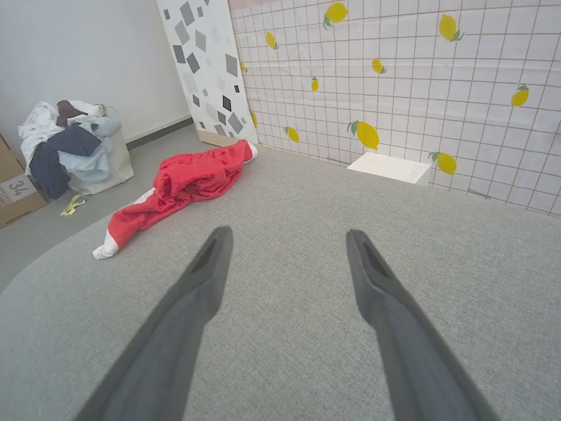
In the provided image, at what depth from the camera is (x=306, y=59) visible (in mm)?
974

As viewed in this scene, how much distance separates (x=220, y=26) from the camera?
115.6 cm

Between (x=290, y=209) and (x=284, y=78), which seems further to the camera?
(x=284, y=78)

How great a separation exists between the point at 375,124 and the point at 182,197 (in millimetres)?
717

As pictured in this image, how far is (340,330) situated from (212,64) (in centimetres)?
137.2

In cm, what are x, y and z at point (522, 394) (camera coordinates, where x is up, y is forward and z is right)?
(-12.1, 18.2, 15.9)

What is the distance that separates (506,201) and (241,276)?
806 mm

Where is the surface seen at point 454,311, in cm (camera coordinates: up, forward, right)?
(-8.4, 23.6, 14.4)

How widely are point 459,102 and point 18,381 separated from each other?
96.7 centimetres

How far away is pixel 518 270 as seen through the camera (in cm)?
26.3

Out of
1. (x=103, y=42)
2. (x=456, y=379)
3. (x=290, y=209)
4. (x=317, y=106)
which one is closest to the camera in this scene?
(x=456, y=379)

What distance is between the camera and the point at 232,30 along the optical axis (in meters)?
1.123

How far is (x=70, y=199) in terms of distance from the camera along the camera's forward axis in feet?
4.876

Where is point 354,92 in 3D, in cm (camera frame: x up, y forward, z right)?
(37.8, 92.0, 23.9)

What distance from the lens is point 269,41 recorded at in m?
1.036

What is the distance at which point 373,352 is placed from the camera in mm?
221

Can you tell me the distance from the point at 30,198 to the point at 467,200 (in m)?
1.840

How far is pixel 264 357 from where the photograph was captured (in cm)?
23.4

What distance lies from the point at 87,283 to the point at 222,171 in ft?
0.757

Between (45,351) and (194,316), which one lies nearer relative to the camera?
(194,316)

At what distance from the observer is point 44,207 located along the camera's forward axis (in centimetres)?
147.9

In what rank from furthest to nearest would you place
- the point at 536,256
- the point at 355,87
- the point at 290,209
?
the point at 355,87 > the point at 290,209 > the point at 536,256
